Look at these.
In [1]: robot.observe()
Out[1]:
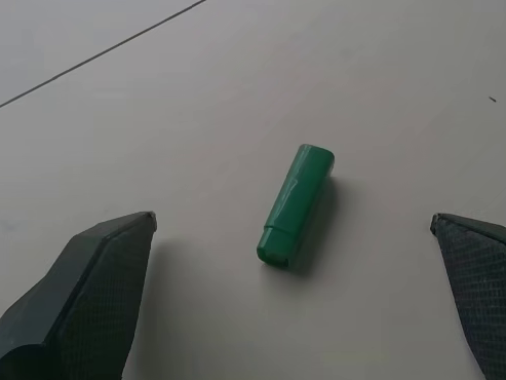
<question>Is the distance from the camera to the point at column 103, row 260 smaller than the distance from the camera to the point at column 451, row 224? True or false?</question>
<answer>True.</answer>
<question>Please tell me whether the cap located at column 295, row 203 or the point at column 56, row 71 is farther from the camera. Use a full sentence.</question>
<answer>Measured from the camera, the farther of the cap located at column 295, row 203 and the point at column 56, row 71 is the point at column 56, row 71.</answer>
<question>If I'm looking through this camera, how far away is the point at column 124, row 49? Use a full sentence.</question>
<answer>In this image, the depth of the point at column 124, row 49 is roughly 6 in.</answer>
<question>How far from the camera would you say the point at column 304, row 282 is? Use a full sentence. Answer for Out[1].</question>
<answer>The point at column 304, row 282 has a depth from the camera of 4 in.</answer>
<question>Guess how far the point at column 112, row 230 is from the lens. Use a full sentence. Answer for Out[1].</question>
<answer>Measured from the camera, the point at column 112, row 230 is 3 in away.</answer>
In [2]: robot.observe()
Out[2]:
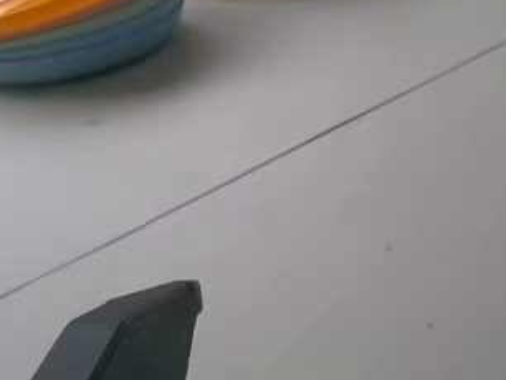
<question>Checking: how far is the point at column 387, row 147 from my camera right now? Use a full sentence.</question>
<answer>The point at column 387, row 147 appears at a camera distance of 13 in.</answer>
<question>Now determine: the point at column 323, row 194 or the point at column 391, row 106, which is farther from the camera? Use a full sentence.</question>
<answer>In terms of distance to the camera, between the point at column 323, row 194 and the point at column 391, row 106 the larger belongs to the point at column 391, row 106.</answer>
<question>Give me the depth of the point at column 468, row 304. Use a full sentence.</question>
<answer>Looking through the camera, the point at column 468, row 304 is about 9 in away.</answer>
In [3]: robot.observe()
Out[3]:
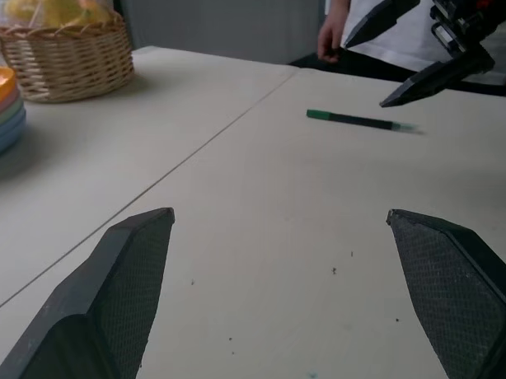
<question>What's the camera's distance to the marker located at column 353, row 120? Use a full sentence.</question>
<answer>The marker located at column 353, row 120 lies at roughly 16 in from the camera.</answer>
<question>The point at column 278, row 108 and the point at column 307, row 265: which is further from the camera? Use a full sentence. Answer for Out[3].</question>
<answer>Between the point at column 278, row 108 and the point at column 307, row 265, the object deeper in the scene is the point at column 278, row 108.</answer>
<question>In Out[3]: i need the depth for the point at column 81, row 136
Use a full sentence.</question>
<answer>From the lens, the point at column 81, row 136 is about 15 in away.</answer>
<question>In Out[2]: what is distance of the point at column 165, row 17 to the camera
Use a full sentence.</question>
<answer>Relative to the camera, the point at column 165, row 17 sits at a depth of 18 in.</answer>
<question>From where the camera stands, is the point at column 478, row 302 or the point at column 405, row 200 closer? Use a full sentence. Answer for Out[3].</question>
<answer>Measured from the camera, the closer of the point at column 478, row 302 and the point at column 405, row 200 is the point at column 478, row 302.</answer>
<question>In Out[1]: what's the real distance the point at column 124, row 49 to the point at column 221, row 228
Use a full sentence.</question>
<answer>The segment joining the point at column 124, row 49 and the point at column 221, row 228 has a length of 3 in.</answer>
